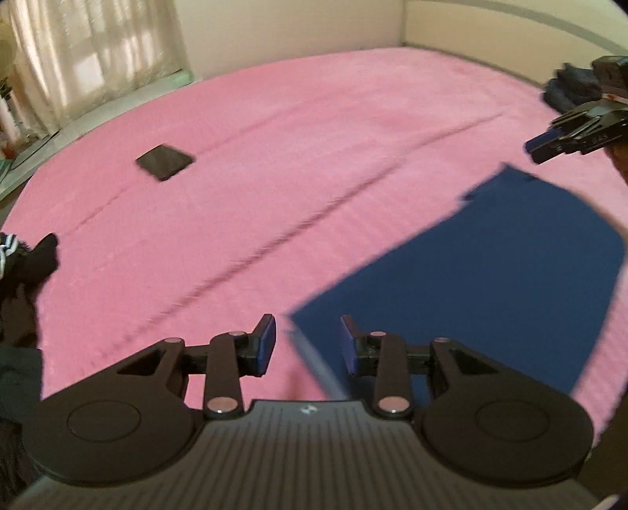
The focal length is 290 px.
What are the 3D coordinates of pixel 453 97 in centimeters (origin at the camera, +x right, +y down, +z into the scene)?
(35.8, -39.3, 59.8)

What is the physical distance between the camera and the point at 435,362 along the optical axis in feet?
0.270

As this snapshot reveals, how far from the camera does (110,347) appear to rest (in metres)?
0.233

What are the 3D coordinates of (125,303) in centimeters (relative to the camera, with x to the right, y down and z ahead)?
(-20.4, 5.5, 27.0)

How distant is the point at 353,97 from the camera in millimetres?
592

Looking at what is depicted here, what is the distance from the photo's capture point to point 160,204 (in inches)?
14.93

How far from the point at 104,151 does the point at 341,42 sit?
1.152 metres

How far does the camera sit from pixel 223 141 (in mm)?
493

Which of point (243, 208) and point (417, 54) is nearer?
point (243, 208)

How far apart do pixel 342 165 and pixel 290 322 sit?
253 millimetres

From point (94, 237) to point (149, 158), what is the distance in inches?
8.12

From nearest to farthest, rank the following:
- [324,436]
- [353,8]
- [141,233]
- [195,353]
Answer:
[324,436] → [195,353] → [141,233] → [353,8]

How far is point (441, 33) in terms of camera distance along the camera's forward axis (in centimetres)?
108.0

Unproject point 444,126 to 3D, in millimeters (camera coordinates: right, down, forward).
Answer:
(251, -237, 472)

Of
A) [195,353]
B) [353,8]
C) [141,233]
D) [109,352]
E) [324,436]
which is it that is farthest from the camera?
[353,8]

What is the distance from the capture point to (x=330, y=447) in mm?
48

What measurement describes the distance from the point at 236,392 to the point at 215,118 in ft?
2.126

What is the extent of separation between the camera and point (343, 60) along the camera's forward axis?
921mm

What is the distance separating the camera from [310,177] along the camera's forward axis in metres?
0.383

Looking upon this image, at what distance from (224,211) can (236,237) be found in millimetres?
54

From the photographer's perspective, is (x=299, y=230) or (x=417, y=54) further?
(x=417, y=54)

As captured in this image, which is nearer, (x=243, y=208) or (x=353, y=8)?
(x=243, y=208)

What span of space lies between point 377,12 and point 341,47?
31.8cm
